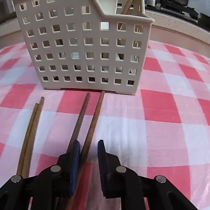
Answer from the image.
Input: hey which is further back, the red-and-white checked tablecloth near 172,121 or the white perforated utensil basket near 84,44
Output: the red-and-white checked tablecloth
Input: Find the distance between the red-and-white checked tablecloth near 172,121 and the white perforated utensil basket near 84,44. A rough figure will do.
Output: 14 cm
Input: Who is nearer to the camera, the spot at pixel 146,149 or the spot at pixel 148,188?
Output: the spot at pixel 148,188
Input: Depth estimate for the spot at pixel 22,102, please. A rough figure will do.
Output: 17 cm
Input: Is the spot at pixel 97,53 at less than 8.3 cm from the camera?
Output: no
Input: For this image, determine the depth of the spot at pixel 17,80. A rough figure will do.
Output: 21 cm
